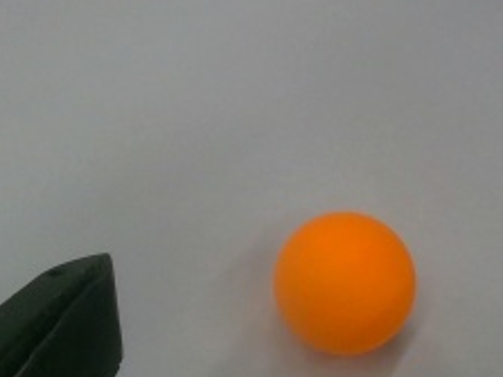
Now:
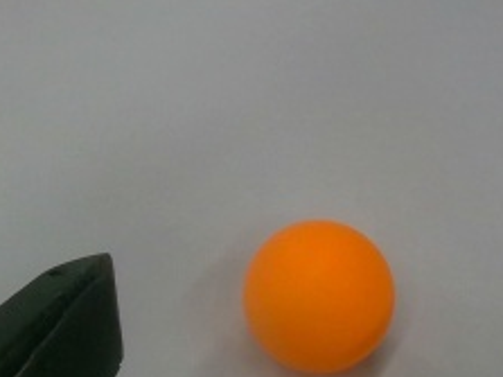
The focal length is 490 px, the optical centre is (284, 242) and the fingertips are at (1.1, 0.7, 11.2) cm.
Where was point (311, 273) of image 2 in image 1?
[339, 261]
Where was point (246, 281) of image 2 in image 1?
[277, 268]
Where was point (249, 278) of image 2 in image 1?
[279, 266]
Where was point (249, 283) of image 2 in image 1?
[279, 270]
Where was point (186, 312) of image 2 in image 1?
[212, 301]
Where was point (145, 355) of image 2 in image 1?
[171, 343]
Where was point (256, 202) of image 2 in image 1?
[279, 197]
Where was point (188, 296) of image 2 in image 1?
[214, 286]
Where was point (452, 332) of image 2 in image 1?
[467, 321]
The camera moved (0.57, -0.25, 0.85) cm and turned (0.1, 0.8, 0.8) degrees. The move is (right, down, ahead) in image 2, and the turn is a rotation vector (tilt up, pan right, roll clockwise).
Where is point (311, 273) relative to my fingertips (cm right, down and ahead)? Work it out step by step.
Same point in image 1: (339, 261)
Lens distortion: small
Without the rotation = (339, 261) rotated by (-0.1, -0.8, -0.8) degrees = (332, 261)
Disparity in x = 332 - 311 = 21 px
Pixels from centre = 332 - 284 = 48 px
Depth = (focal length · move right - pixels from centre · move ahead) / disparity = (490 · 0.57 - 48 · 0.85) / 21 = (279.3 - 40.8) / 21 = 238.5 / 21 = 11.4 cm
Right of the camera = (x - centre x) · depth / focal length = (311 - 284) · 11.4 / 490 = 0.6 cm
Down from the camera = (y - centre y) · depth / focal length = (273 - 242) · 11.4 / 490 = 0.7 cm
From the fingertips = (right, down, depth) - fingertips = (0.6, 0.7, 11.4) - (1.1, 0.7, 11.2) = (-0.5, 0.0, 0.2) cm
Between the fingers? yes
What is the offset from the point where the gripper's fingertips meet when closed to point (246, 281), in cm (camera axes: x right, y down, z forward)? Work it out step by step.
Same point in image 1: (277, 268)
Lens distortion: small
Without the rotation = (277, 268) rotated by (-0.1, -0.8, -0.8) degrees = (271, 269)
Disparity in x = 271 - 246 = 25 px
Pixels from centre = 271 - 284 = -13 px
Depth = (focal length · move right - pixels from centre · move ahead) / disparity = (490 · 0.57 - (-13) · 0.85) / 25 = (279.3 - (-11.05)) / 25 = 290.35 / 25 = 11.6 cm
Right of the camera = (x - centre x) · depth / focal length = (246 - 284) · 11.6 / 490 = -0.9 cm
Down from the camera = (y - centre y) · depth / focal length = (281 - 242) · 11.6 / 490 = 0.9 cm
From the fingertips = (right, down, depth) - fingertips = (-0.9, 0.9, 11.6) - (1.1, 0.7, 11.2) = (-2.0, 0.2, 0.4) cm
Between the fingers? yes
